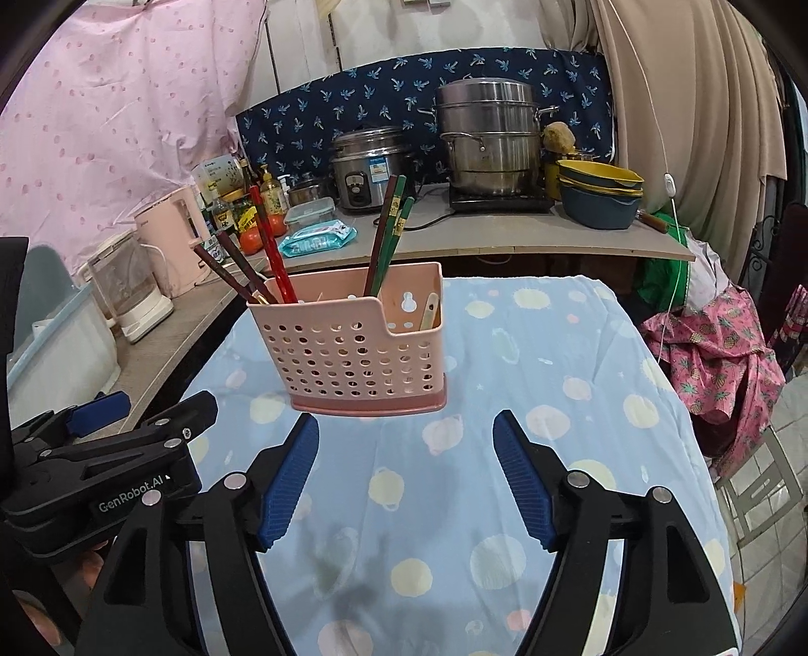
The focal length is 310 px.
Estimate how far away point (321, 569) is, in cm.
20.9
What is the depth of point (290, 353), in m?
0.302
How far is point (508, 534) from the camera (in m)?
0.214
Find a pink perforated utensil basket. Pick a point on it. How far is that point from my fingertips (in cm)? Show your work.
Where the fingertips would meet: pixel (408, 425), depth ≈ 12.9 cm
Pink perforated utensil basket: pixel (357, 356), depth ≈ 29.1 cm
Forward = object depth - fingertip depth = 29.1 - 12.9 = 16.2 cm
Right of the fingertips ≈ -4.6 cm
Down from the fingertips ≈ -2.0 cm
Total distance = √(forward² + right² + down²) = √(16.2² + (-4.6)² + (-2.0)²) = 17.0 cm
